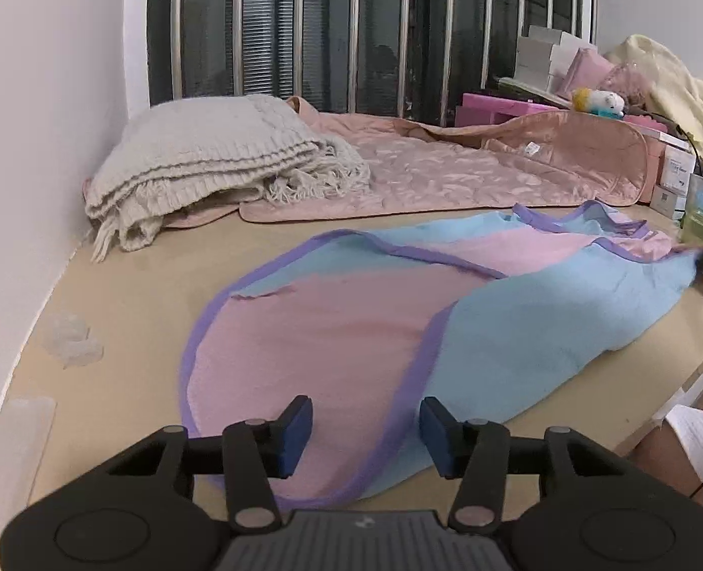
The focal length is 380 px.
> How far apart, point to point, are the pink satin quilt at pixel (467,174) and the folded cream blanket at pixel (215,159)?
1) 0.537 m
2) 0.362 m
2
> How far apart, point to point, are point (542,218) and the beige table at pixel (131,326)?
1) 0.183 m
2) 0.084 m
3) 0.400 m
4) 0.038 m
3
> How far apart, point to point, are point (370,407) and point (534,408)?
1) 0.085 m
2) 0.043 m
1
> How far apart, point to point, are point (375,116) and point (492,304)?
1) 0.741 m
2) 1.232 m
1
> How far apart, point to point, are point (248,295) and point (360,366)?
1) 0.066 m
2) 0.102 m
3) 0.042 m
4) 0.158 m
2
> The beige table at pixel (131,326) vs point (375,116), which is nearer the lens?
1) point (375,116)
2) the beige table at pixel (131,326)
2
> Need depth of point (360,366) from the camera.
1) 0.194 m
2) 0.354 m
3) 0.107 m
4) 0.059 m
1
